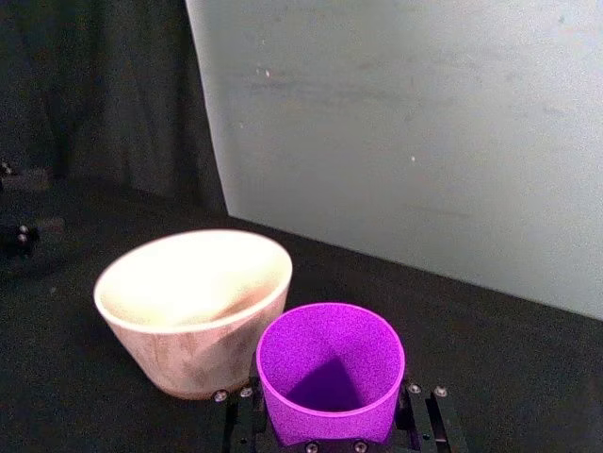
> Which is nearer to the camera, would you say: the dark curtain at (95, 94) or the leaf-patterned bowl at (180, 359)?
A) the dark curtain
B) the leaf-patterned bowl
B)
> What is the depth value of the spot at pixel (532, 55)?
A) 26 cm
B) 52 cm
B)
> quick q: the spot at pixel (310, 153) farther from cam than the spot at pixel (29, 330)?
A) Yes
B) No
A)
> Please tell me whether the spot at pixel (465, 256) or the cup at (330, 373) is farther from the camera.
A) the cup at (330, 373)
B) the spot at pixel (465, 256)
B)
